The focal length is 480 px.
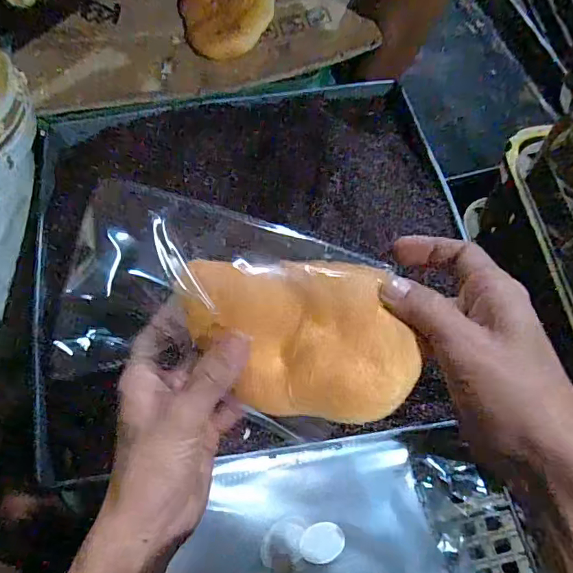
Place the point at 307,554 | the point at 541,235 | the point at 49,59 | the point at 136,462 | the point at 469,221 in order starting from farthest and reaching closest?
the point at 469,221, the point at 49,59, the point at 541,235, the point at 307,554, the point at 136,462

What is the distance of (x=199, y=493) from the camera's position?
0.262 m

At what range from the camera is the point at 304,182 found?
56.6 cm

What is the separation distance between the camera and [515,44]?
1085 mm

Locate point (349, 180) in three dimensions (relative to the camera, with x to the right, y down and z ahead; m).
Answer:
(0.071, -0.120, 0.567)

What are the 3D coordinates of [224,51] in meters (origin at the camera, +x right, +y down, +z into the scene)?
(-0.083, -0.305, 0.650)

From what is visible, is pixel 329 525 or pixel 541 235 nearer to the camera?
pixel 329 525

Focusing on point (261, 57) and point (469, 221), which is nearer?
point (261, 57)

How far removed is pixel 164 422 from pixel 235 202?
1.107 feet

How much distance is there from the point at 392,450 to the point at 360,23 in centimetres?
53.4

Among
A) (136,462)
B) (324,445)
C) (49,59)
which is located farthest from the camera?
(49,59)

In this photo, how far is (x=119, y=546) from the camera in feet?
0.731

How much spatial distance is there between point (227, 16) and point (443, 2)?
65.4 centimetres

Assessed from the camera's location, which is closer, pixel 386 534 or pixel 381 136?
pixel 386 534

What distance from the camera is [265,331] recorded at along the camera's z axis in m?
0.264

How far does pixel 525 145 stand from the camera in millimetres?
611

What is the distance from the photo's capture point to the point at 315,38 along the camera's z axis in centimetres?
65.8

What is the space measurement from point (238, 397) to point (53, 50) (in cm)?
59.2

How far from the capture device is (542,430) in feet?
0.739

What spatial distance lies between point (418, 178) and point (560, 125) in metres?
0.144

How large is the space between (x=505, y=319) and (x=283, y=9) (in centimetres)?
59.1

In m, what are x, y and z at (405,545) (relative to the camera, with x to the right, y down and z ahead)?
(0.100, 0.219, 0.397)

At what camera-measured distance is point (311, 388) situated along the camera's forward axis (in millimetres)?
252
